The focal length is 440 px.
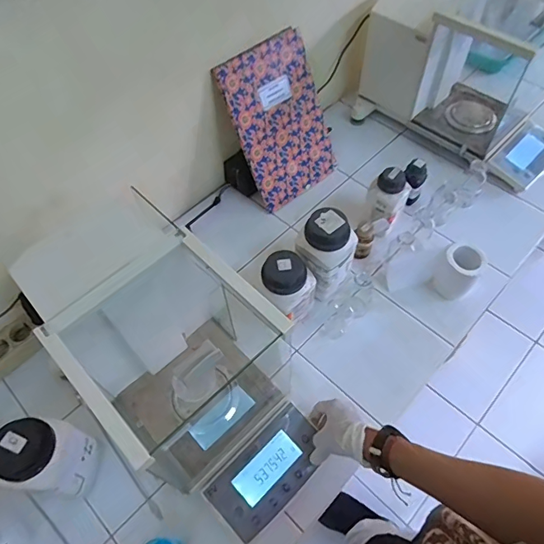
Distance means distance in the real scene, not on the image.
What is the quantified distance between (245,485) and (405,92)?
2.876 feet

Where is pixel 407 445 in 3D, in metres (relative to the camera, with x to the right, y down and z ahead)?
(0.157, 0.201, 0.504)

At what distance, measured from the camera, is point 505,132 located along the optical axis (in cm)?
97.6

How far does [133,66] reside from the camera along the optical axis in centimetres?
80.0

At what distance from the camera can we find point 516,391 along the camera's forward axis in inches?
69.66

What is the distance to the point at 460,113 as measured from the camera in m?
1.03

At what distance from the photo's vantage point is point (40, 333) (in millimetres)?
494

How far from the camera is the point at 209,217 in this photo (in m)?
0.94

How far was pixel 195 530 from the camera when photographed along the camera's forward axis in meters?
0.64

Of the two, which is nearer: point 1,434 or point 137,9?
point 1,434

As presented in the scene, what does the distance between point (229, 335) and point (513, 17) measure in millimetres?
1023

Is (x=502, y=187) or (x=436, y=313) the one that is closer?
(x=436, y=313)

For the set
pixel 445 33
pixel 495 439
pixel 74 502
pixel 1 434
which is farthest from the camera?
pixel 495 439

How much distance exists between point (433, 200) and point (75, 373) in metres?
0.75

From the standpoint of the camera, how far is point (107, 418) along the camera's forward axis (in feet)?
1.46

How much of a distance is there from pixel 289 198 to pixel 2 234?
0.56m

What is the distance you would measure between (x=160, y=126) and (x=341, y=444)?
25.96 inches

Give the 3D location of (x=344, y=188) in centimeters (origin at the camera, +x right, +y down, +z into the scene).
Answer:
(16.9, -19.5, 101.6)

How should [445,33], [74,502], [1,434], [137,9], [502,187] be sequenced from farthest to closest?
[502,187], [445,33], [137,9], [74,502], [1,434]

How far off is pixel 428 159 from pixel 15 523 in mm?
1050

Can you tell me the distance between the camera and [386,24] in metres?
0.93

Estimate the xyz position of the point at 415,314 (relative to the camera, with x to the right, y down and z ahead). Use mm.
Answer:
(275, 82, 836)

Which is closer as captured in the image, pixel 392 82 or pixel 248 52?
pixel 248 52
